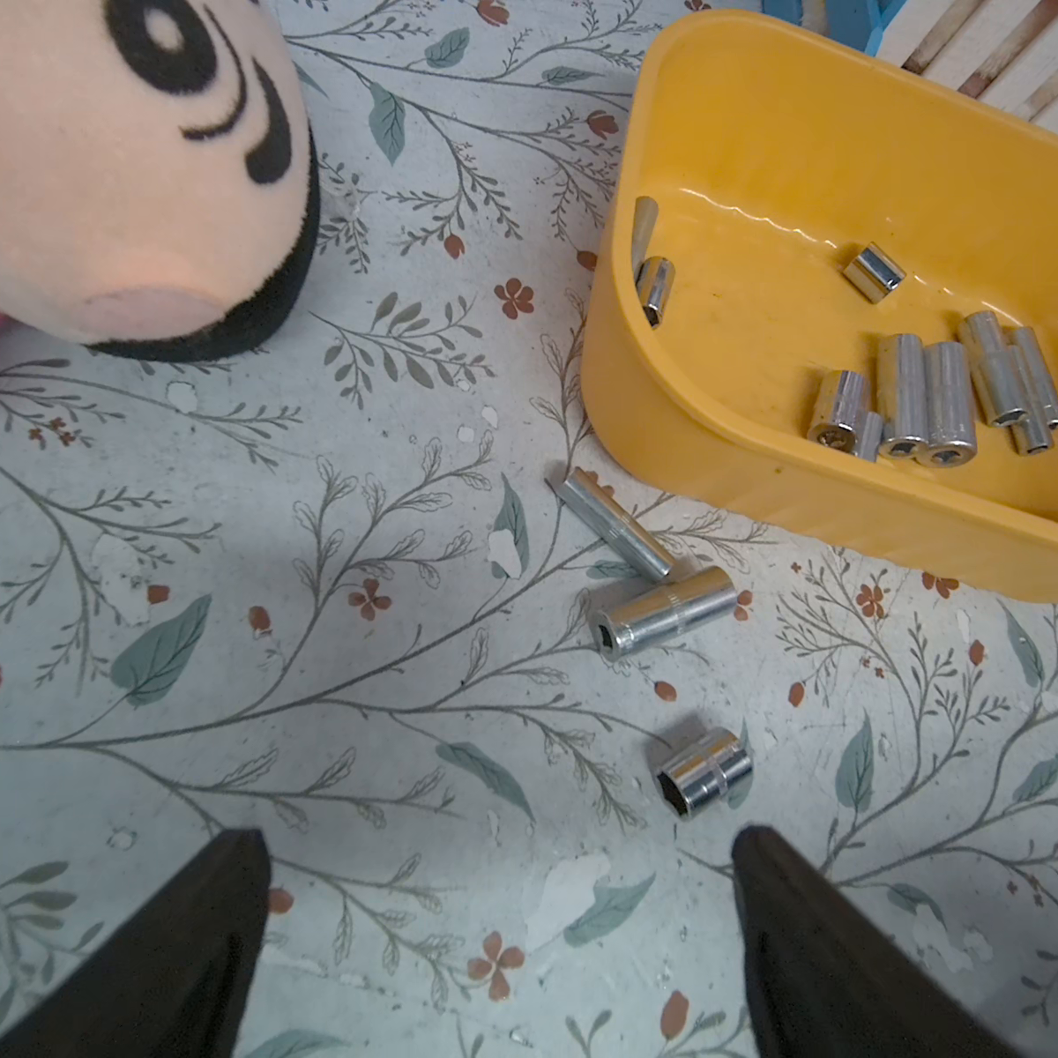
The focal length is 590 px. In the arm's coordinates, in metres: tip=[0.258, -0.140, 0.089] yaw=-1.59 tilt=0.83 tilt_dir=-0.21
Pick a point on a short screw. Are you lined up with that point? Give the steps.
Short screw: pixel (704, 778)
Spot straight below the gripper: (452, 808)
Error right in the picture ≈ 0.071 m
Error up in the picture ≈ 0.007 m
Picture right, in the arm's axes = (cos(yaw), sin(yaw)) = (cos(-1.59), sin(-1.59)) = (-0.019, -1.000)
Picture up, in the arm's axes = (-sin(yaw), cos(yaw)) = (1.000, -0.019)
Move = error right · picture right + error up · picture up = 0.071 · (-0.019, -1.000) + 0.007 · (1.000, -0.019) = (0.006, -0.071) m
Goal = tip + move = (0.258, -0.140) + (0.006, -0.071) = (0.264, -0.211) m
Length of the move = √(0.006² + (-0.071)²) = 0.071 m
Lined up (within 0.02 m)? 0.071 ≥ 0.02, so no
